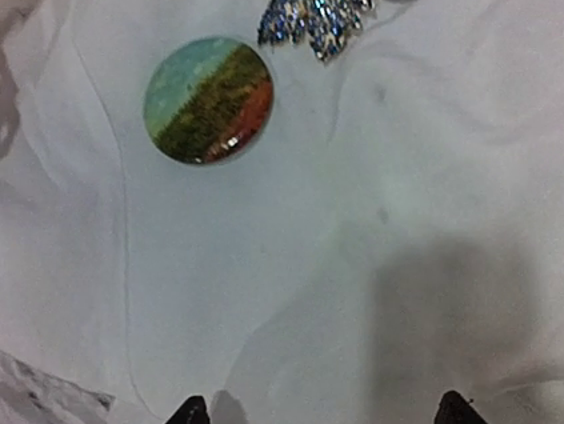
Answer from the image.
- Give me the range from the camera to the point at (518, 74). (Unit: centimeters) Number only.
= 11.8
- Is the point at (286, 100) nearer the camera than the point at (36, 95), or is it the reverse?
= point at (286, 100)
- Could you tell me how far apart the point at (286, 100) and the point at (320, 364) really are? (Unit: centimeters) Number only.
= 8.1
